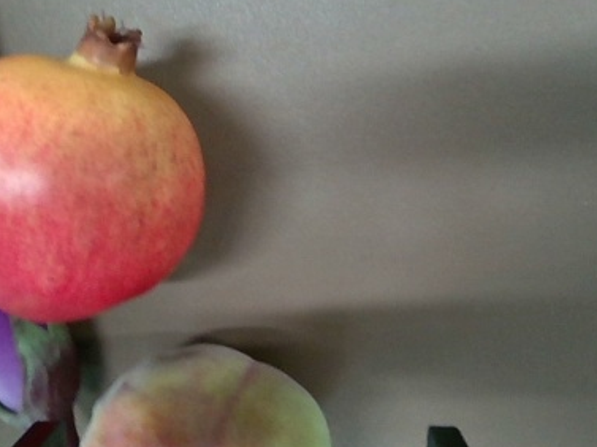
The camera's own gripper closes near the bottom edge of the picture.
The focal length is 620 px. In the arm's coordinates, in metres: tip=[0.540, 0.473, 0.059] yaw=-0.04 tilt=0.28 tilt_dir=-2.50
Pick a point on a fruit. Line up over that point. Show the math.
Fruit: at (205, 419)
Where the gripper would land: (298, 331)
Error right in the image: about -0.020 m
Error up in the image: about -0.007 m
Image right, in the arm's axes = (cos(yaw), sin(yaw)) = (cos(-0.04), sin(-0.04)) = (0.999, -0.040)
Image up, in the arm's axes = (-sin(yaw), cos(yaw)) = (0.040, 0.999)
Move = error right * image right + error up * image up = -0.020 * (0.999, -0.040) + (-0.007) * (0.040, 0.999) = (-0.020, -0.006) m
New position = tip + move = (0.540, 0.473) + (-0.020, -0.006) = (0.520, 0.467) m
Distance to move = sqrt((-0.020)^2 + (-0.006)^2) = 0.021 m
Lined up already (within 0.02 m)? 0.021 >= 0.02, so no
